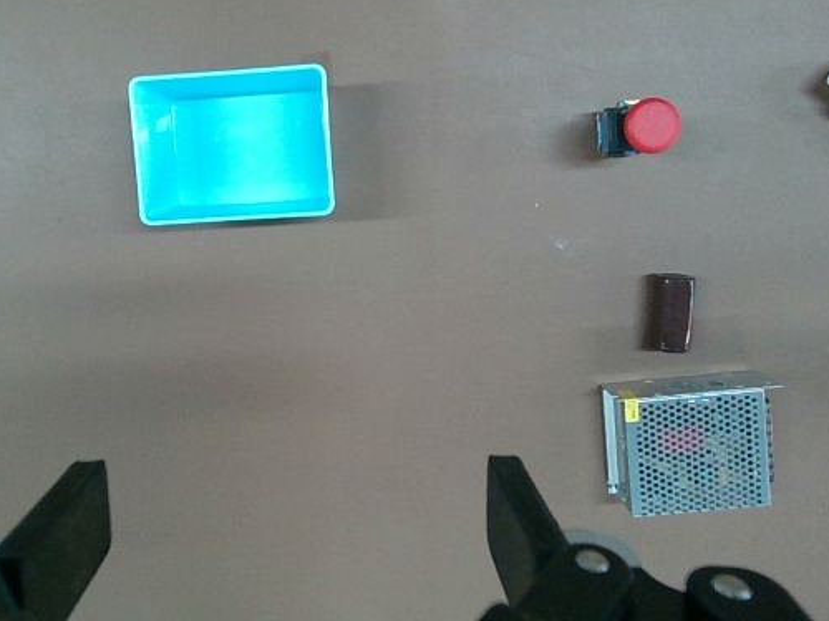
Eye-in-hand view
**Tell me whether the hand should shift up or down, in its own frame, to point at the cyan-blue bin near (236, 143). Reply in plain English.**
For pointing at the cyan-blue bin near (236, 143), the required vertical shift in the tool frame is up.

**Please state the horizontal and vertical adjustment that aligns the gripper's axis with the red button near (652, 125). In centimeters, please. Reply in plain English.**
The sideways and vertical offset from the gripper's axis to the red button near (652, 125) is 22.7 cm to the right and 11.1 cm up.

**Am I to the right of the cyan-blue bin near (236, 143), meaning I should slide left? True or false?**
True

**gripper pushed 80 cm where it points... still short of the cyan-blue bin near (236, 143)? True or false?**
False

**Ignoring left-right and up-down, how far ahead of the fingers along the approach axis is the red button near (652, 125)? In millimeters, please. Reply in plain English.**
The gripper's remaining advance to be level with the red button near (652, 125) is 295 mm.

